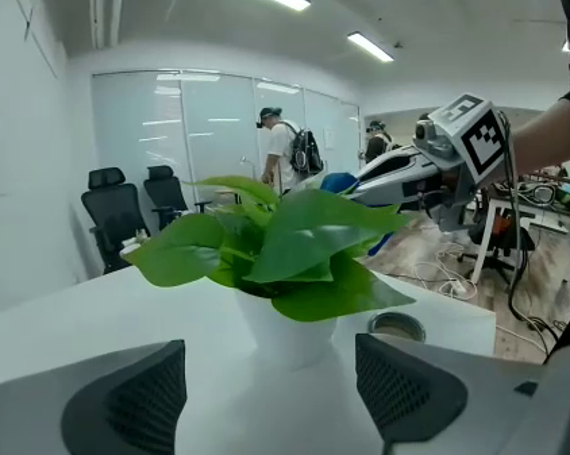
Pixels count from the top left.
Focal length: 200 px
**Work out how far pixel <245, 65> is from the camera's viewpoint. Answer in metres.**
approx. 2.597 m

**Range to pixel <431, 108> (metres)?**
approx. 3.702 m

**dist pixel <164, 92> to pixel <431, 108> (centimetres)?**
approx. 505.8 cm

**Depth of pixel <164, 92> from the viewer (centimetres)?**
approx. 204.0 cm

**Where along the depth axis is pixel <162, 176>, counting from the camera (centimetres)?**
approx. 214.2 cm

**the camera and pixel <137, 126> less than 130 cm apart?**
no

